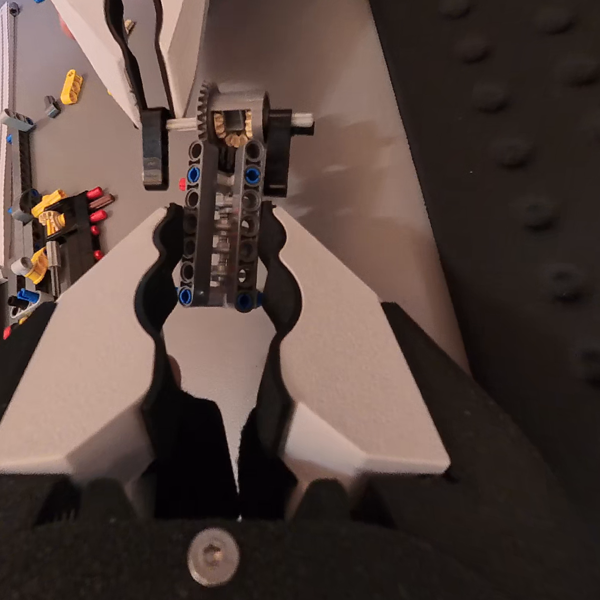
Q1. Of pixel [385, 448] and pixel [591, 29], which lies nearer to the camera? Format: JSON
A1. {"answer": "pixel [385, 448]"}

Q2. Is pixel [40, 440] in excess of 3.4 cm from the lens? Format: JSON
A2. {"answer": true}

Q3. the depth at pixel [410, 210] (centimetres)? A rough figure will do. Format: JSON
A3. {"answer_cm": 17}

